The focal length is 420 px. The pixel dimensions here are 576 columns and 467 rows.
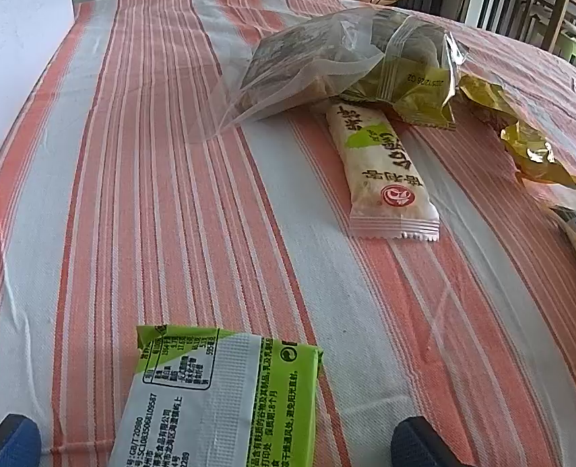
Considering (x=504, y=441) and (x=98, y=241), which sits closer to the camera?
(x=504, y=441)

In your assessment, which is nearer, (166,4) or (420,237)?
(420,237)

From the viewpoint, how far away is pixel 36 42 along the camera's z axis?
235 millimetres

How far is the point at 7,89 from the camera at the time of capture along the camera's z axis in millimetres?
189

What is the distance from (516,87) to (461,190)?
0.810 feet

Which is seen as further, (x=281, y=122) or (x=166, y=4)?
(x=166, y=4)

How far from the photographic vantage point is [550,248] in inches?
7.21

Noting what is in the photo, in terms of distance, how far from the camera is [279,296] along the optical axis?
0.137 metres

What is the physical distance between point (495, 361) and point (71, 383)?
14.2cm

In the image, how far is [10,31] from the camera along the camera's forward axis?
7.38 inches

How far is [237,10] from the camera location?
1.241 ft

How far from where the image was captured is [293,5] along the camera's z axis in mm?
414

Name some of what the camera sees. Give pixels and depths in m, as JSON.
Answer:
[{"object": "green packet", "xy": [219, 430], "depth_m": 0.089}]

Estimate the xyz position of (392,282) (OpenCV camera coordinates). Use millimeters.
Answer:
(39, 17, 149)

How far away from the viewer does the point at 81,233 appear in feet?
0.477

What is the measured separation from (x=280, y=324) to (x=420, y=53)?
168 millimetres

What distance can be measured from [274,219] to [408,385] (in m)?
0.080

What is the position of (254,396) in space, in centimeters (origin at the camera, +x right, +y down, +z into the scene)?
(-0.7, 4.0, 9.5)
